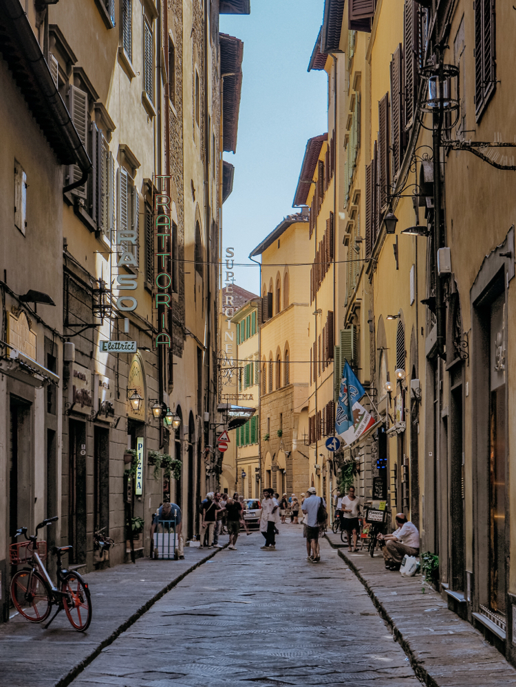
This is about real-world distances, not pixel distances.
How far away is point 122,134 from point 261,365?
150ft

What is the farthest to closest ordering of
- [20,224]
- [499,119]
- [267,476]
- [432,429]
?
[267,476], [432,429], [20,224], [499,119]

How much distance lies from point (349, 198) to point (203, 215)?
15.8ft

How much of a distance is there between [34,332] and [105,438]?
611 centimetres

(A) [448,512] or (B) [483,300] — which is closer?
(B) [483,300]

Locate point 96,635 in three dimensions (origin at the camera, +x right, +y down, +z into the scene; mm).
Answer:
(-1504, 2730, 9570)

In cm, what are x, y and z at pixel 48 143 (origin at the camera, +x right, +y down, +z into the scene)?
(-264, -252, 1293)

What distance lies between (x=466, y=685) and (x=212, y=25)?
35706 mm

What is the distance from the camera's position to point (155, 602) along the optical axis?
13.2 metres

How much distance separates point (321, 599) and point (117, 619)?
381cm

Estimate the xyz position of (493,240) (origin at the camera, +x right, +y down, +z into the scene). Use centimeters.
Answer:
(204, -90, 889)

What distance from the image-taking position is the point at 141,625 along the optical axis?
431 inches

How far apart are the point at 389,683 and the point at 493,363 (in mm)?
3250

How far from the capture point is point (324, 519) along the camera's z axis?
21.2 m

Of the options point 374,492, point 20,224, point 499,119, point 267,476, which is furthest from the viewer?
point 267,476

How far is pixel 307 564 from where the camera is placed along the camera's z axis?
20.6 meters

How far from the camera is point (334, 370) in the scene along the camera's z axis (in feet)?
116

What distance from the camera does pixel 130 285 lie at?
17469 mm

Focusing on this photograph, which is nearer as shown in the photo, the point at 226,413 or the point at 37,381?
the point at 37,381

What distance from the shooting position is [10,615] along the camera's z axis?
35.8 feet

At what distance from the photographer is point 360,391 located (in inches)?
883

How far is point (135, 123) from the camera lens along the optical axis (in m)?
20.7

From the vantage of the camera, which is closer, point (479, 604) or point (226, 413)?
point (479, 604)
